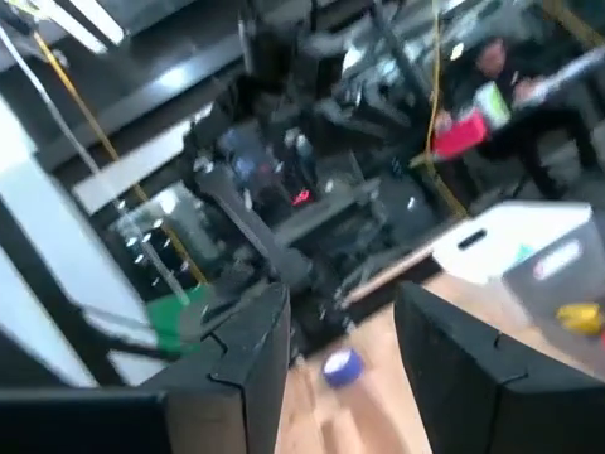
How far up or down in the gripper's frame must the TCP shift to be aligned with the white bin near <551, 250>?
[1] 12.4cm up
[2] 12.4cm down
2
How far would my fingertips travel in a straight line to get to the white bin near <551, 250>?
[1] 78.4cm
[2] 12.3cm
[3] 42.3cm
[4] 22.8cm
3
